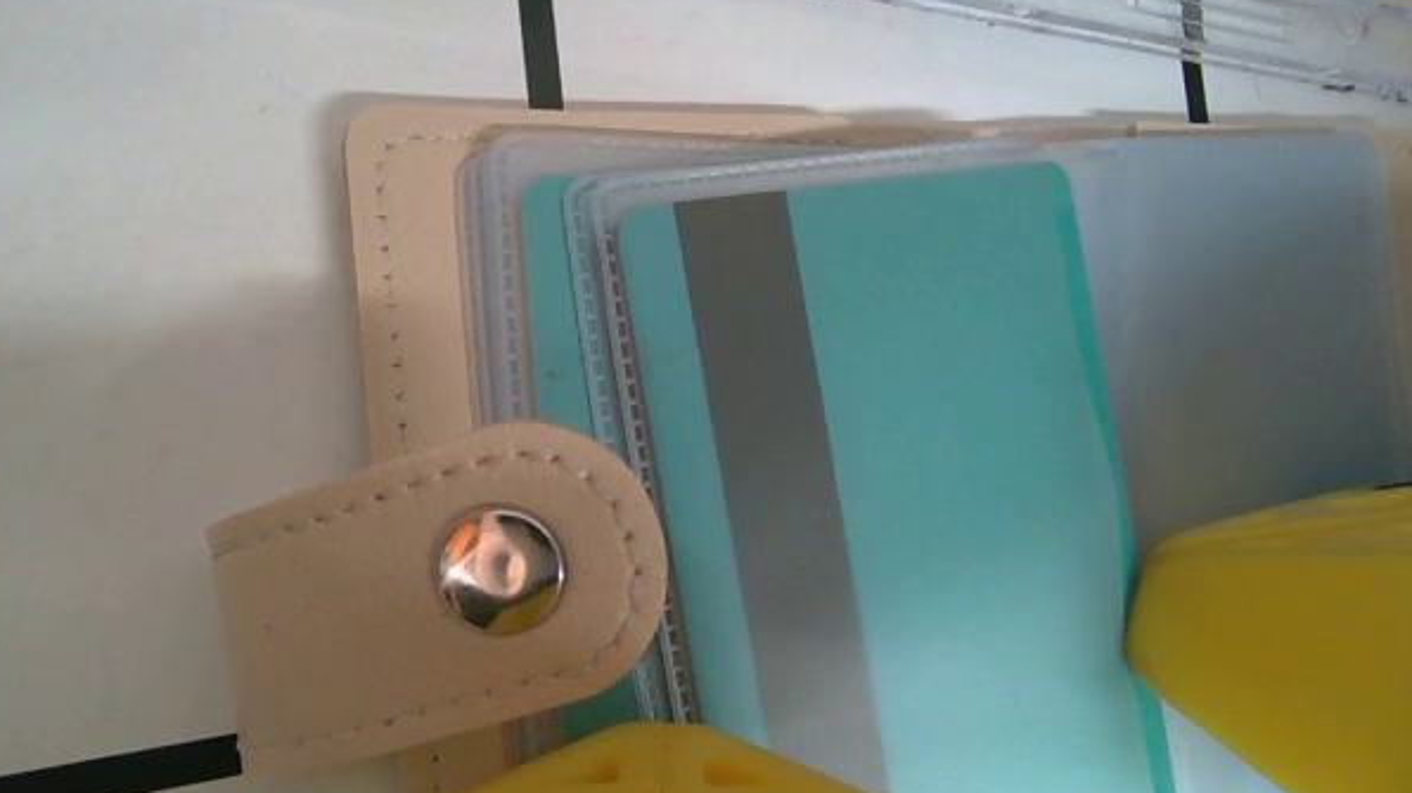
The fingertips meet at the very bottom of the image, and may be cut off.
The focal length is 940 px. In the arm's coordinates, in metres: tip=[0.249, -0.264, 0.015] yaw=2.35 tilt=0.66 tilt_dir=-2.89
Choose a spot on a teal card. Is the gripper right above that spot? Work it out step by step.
Teal card: at (951, 519)
Where the gripper would land: (636, 752)
Offset right in the image ≈ 0.033 m
Offset up in the image ≈ 0.025 m
Image right, in the arm's axes = (cos(yaw), sin(yaw)) = (cos(2.35), sin(2.35)) = (-0.703, 0.711)
Image up, in the arm's axes = (-sin(yaw), cos(yaw)) = (-0.711, -0.703)
Move = offset right × image right + offset up × image up = 0.033 × (-0.703, 0.711) + 0.025 × (-0.711, -0.703) = (-0.041, 0.006) m
Target = tip + move = (0.249, -0.264) + (-0.041, 0.006) = (0.208, -0.258) m
Distance to move = √((-0.041)² + 0.006²) = 0.041 m
Lined up (within 0.02 m)? 0.041 ≥ 0.02, so no
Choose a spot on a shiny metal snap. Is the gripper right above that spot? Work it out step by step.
Shiny metal snap: at (493, 566)
Where the gripper would land: (636, 752)
Offset right in the image ≈ -0.021 m
Offset up in the image ≈ 0.021 m
Image right, in the arm's axes = (cos(yaw), sin(yaw)) = (cos(2.35), sin(2.35)) = (-0.703, 0.711)
Image up, in the arm's axes = (-sin(yaw), cos(yaw)) = (-0.711, -0.703)
Move = offset right × image right + offset up × image up = -0.021 × (-0.703, 0.711) + 0.021 × (-0.711, -0.703) = (0.000, -0.030) m
Target = tip + move = (0.249, -0.264) + (0.000, -0.030) = (0.249, -0.294) m
Distance to move = √(0.000² + (-0.030)²) = 0.030 m
Lined up (within 0.02 m)? 0.030 ≥ 0.02, so no
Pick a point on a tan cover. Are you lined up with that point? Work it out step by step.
Tan cover: at (399, 330)
Where the gripper would land: (636, 752)
Offset right in the image ≈ -0.026 m
Offset up in the image ≈ 0.044 m
Image right, in the arm's axes = (cos(yaw), sin(yaw)) = (cos(2.35), sin(2.35)) = (-0.703, 0.711)
Image up, in the arm's axes = (-sin(yaw), cos(yaw)) = (-0.711, -0.703)
Move = offset right × image right + offset up × image up = -0.026 × (-0.703, 0.711) + 0.044 × (-0.711, -0.703) = (-0.013, -0.049) m
Target = tip + move = (0.249, -0.264) + (-0.013, -0.049) = (0.236, -0.313) m
Distance to move = √((-0.013)² + (-0.049)²) = 0.051 m
Lined up (within 0.02 m)? 0.051 ≥ 0.02, so no
